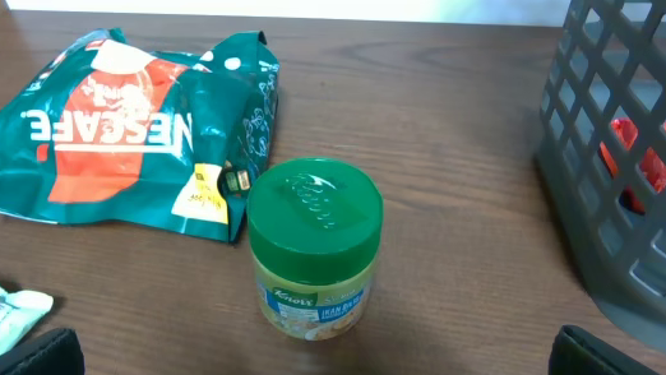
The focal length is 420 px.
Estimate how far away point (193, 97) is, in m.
0.28
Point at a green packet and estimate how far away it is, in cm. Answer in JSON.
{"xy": [128, 140], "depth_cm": 29.1}
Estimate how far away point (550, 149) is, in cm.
31.6
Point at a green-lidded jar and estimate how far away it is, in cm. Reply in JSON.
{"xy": [315, 198], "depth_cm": 20.0}
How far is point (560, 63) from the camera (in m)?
0.29
